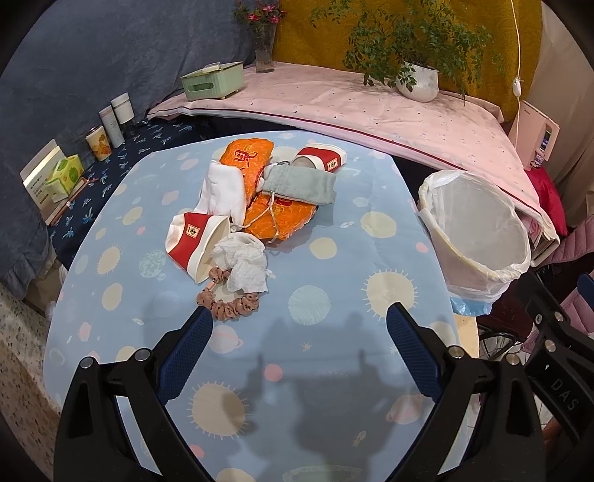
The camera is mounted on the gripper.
Check: pixel (440, 91) nearer than 2 metres to camera?
[A] No [B] Yes
[B]
Please report the distance between the lens and the pink scrunchie at (230, 305).
[A] 0.118 metres [B] 0.244 metres
[B]
Work out how much farther the grey pouch at (300, 183) lies from the camera than the crumpled white tissue at (244, 265) does.
[A] 0.260 metres [B] 0.059 metres [C] 0.544 metres [D] 0.124 metres
[B]
The blue dotted table cloth at (327, 296) closer than 0.5 metres to the lens?
[A] Yes [B] No
[A]
Is pixel (432, 70) in front of pixel (187, 296), as seen from the camera?
[A] No [B] Yes
[A]
Less than 0.4 metres from the camera: is that where the white cloth at (224, 193) is?
[A] No [B] Yes
[B]
How far is it from the blue dotted table cloth at (327, 296) over to pixel (260, 425)?
[A] 0.343 metres [B] 0.734 metres [C] 0.160 metres [D] 1.573 metres
[C]
